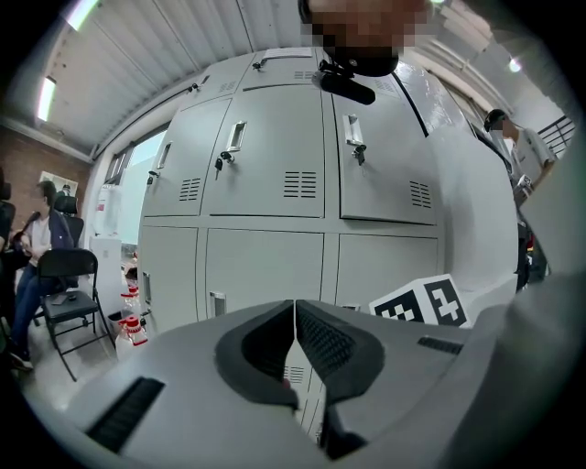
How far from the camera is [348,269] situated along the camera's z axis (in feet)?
0.849

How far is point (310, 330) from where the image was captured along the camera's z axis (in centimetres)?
8.0

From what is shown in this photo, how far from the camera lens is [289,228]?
274 millimetres

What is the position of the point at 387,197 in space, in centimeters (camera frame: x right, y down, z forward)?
(19.5, -7.6, 25.1)

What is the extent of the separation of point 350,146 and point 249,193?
0.803 ft

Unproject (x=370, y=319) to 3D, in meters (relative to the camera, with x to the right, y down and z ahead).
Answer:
(0.042, 0.047, 0.064)

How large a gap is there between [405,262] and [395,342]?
11.34 inches

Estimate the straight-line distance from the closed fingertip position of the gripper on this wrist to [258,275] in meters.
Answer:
0.183

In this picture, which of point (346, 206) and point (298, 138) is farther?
point (298, 138)

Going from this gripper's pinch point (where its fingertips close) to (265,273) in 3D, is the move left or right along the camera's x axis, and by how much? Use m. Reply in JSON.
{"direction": "left", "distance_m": 0.066}

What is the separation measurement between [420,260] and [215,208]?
484mm

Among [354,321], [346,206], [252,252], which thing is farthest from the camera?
[252,252]

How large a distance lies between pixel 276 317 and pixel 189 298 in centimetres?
33.1

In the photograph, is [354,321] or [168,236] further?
[168,236]

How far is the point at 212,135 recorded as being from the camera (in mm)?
312

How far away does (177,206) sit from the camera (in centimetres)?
30.1

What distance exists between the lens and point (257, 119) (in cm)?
30.3

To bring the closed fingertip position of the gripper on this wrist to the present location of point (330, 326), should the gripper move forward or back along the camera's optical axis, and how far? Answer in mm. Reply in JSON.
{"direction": "back", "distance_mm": 48}

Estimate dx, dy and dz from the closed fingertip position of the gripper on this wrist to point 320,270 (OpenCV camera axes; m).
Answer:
(0.043, 0.019, 0.153)

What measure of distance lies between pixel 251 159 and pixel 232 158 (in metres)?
0.052

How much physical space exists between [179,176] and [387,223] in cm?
54.1

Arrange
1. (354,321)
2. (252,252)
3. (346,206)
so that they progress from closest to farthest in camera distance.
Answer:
(354,321), (346,206), (252,252)

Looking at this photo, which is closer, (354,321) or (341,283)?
(354,321)

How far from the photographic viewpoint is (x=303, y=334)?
0.298ft

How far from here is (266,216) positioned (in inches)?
11.03

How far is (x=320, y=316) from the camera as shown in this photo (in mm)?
76

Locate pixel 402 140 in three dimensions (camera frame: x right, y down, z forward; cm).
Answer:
(28.2, -24.3, 26.3)
